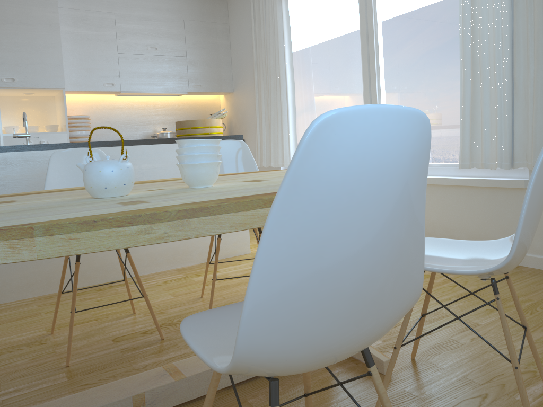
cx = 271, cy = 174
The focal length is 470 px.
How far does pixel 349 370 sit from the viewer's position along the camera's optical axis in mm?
1741

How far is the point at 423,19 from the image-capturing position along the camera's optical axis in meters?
3.52

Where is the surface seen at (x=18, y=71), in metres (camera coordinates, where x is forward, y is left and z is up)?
(4.45, 2.40, 0.97)

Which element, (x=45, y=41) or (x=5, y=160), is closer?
(x=5, y=160)

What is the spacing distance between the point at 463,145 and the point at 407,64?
0.91 m

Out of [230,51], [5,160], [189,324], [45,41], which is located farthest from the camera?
[230,51]

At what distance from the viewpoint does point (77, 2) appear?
16.1ft

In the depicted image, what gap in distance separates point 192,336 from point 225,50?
525 centimetres

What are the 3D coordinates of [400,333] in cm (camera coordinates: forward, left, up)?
(145, -40, -49)

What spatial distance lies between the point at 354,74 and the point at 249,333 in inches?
147

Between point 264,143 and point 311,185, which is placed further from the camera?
point 264,143

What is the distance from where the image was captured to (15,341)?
2.23 meters

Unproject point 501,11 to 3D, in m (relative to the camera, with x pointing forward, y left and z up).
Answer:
(2.82, -1.38, 0.98)

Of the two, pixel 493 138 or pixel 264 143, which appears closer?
pixel 493 138

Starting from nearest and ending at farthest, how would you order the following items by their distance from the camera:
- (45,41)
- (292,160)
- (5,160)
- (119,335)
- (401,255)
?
1. (292,160)
2. (401,255)
3. (119,335)
4. (5,160)
5. (45,41)

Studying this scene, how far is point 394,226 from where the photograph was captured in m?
0.79

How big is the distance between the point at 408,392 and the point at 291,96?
11.7 feet

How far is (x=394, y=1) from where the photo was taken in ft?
12.3

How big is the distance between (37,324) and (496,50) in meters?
3.02

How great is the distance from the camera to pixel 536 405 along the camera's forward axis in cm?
145

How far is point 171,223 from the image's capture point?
3.24 ft

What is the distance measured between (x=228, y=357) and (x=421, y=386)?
40.3 inches

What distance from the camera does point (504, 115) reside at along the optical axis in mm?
2839
